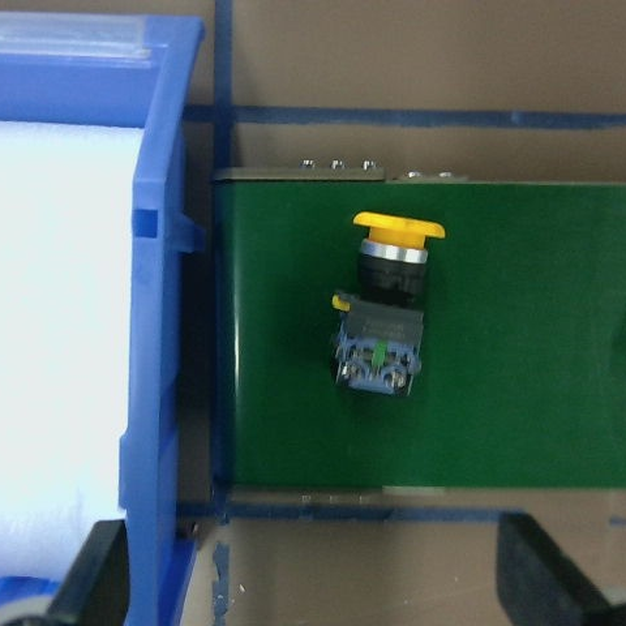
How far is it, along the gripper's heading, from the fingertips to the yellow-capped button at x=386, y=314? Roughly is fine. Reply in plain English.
The yellow-capped button at x=386, y=314 lies ahead of the gripper tips, along the gripper axis, by 12 centimeters.
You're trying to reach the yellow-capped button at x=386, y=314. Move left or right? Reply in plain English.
To grasp the yellow-capped button at x=386, y=314, the jaws have to slide right.
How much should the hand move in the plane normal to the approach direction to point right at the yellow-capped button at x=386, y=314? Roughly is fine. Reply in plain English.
The in-plane displacement from the gripper axis to the yellow-capped button at x=386, y=314 amounts to 4 centimeters right and 4 centimeters up.
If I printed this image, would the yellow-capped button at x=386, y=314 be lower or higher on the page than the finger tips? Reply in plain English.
In the image, the yellow-capped button at x=386, y=314 appears higher than the finger tips.
